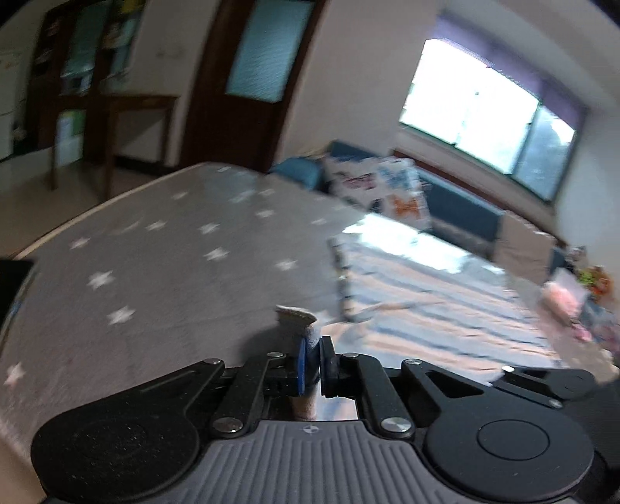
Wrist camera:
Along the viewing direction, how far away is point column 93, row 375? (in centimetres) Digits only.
15.5
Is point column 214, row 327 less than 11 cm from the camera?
nope
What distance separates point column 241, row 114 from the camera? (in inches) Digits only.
81.4
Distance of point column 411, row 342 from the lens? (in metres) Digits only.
0.307
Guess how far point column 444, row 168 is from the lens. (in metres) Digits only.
2.381
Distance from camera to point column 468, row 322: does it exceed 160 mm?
yep
